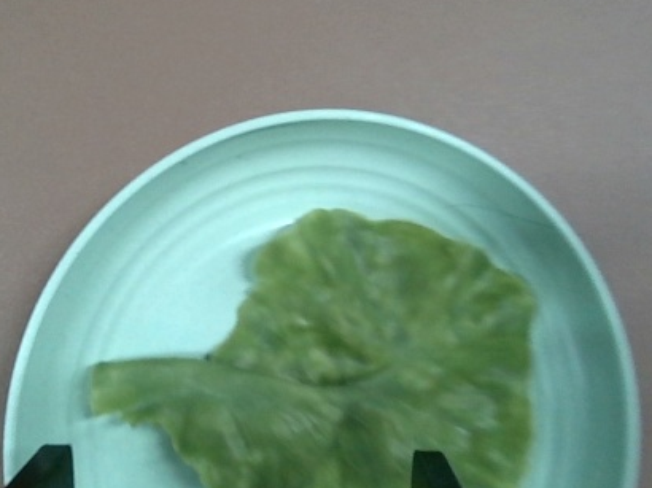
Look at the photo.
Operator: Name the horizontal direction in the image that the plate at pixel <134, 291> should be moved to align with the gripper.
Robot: Right.
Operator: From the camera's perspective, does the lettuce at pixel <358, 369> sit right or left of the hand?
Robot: Right.
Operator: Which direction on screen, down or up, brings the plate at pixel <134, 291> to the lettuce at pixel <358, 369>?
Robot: Down.
